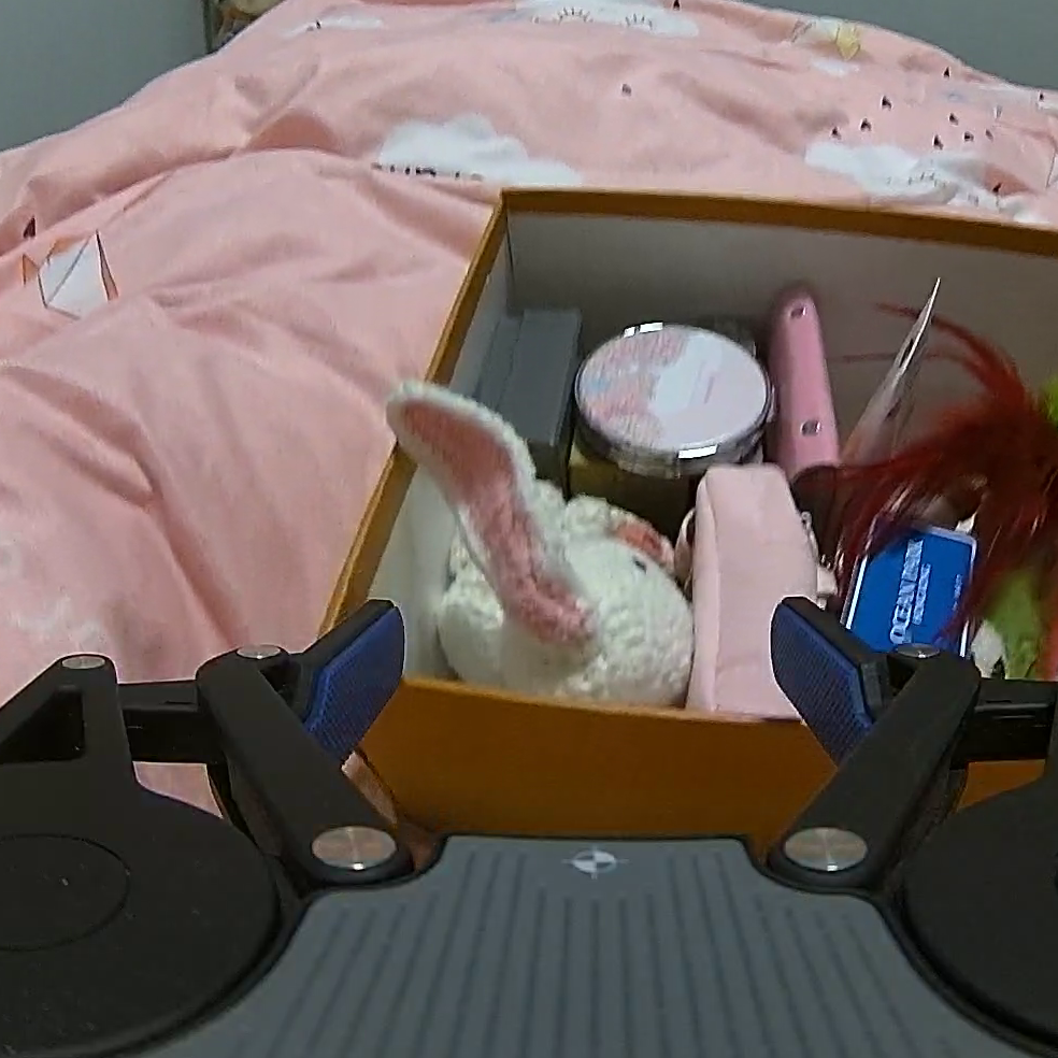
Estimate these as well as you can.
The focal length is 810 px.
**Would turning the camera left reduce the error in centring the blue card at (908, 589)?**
no

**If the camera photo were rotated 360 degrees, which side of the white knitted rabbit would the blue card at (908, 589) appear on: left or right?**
right

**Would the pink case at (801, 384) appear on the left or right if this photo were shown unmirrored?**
right

